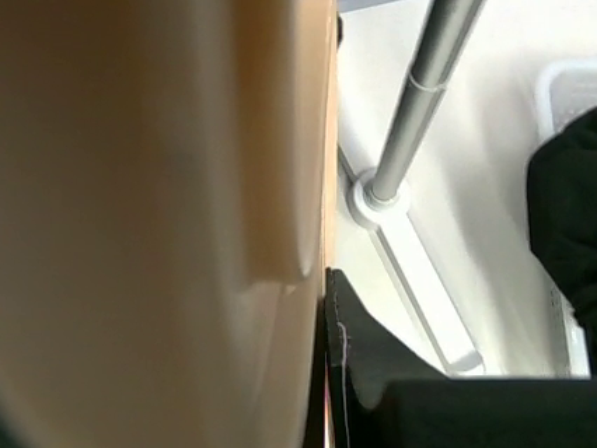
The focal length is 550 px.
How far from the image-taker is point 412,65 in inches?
11.43

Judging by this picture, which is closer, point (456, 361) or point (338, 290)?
point (338, 290)

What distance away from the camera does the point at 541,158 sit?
0.43 m

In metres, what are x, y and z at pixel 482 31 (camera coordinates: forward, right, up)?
(0.600, 0.208, 0.217)

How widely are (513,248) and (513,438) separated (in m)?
0.54

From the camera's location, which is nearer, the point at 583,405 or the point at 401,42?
the point at 583,405

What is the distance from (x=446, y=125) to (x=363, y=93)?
3.66 inches

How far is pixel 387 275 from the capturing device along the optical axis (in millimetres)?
518

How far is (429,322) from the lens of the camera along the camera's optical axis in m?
0.49

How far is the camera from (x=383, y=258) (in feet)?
1.71

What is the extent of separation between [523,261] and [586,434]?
1.755 ft

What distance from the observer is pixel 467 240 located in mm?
530

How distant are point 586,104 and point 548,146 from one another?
12.5cm

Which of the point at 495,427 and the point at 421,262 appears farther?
the point at 421,262

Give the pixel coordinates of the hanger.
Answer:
(124, 193)

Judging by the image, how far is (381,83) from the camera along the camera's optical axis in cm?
57.5

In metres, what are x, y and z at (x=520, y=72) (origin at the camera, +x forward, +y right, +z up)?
(0.587, 0.245, 0.168)

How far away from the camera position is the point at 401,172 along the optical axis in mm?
425
